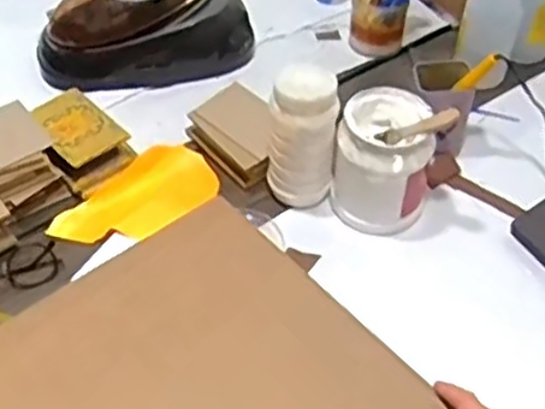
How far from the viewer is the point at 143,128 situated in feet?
3.606

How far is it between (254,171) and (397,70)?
335mm

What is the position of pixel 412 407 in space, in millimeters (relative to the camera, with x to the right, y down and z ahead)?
(111, 162, 653)

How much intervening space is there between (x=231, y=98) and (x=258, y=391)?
508mm

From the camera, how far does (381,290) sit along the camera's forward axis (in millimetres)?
989

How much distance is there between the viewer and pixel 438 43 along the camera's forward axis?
4.077ft

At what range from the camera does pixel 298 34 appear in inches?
50.07

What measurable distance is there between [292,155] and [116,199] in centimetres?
23.8

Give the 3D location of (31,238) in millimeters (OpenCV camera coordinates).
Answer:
(-288, 41, 970)

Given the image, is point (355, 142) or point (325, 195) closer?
point (355, 142)

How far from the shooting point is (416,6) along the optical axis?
130.3 cm

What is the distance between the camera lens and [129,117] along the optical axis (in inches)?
43.58

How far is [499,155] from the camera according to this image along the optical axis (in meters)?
1.088

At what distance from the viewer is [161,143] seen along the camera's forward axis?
3.543ft

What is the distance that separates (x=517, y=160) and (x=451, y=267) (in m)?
0.195

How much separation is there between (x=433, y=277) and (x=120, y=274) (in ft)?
1.455

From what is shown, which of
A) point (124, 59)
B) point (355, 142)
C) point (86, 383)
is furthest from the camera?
point (124, 59)

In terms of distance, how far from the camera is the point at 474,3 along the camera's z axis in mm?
1139

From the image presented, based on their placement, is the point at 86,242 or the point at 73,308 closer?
the point at 73,308

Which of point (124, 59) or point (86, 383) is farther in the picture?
point (124, 59)

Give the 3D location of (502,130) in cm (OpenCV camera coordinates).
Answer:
(31.7, -10.2, 112.1)

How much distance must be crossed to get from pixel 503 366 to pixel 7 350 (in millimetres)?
548

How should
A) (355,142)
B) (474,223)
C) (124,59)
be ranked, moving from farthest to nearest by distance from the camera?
1. (124,59)
2. (474,223)
3. (355,142)
